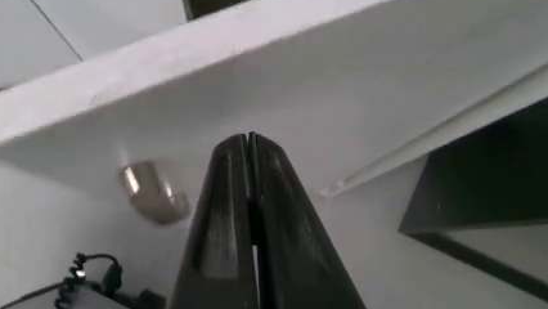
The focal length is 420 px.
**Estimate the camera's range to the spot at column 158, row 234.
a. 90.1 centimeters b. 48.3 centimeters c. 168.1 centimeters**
a. 90.1 centimeters

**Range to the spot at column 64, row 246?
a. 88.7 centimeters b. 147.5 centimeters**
a. 88.7 centimeters

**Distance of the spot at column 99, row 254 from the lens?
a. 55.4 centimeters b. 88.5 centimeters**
b. 88.5 centimeters

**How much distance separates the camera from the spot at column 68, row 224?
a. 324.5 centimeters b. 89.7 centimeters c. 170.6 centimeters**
b. 89.7 centimeters

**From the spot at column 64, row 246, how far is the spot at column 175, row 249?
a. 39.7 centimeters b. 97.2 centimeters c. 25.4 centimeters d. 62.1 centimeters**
c. 25.4 centimeters

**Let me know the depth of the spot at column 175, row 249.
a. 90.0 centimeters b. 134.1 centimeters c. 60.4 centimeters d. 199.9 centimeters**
a. 90.0 centimeters

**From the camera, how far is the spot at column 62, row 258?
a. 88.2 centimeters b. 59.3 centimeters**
a. 88.2 centimeters

